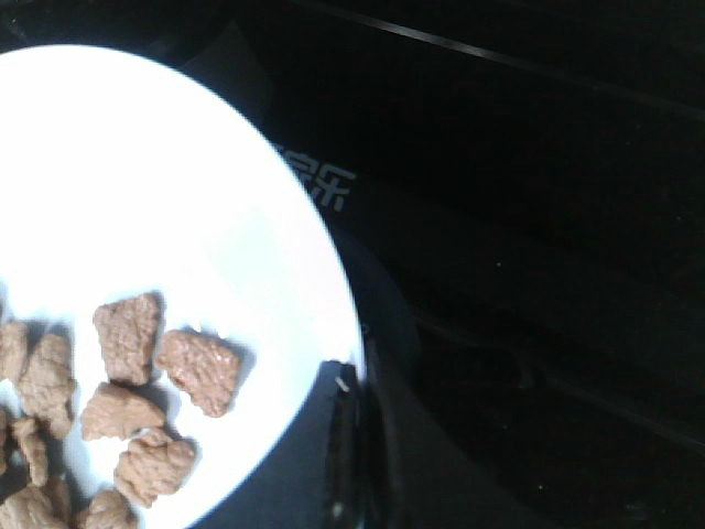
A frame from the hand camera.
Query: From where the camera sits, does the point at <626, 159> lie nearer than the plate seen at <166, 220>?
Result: Nope.
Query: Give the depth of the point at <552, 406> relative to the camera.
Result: 0.165 m.
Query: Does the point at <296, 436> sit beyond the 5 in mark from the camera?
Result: Nope.
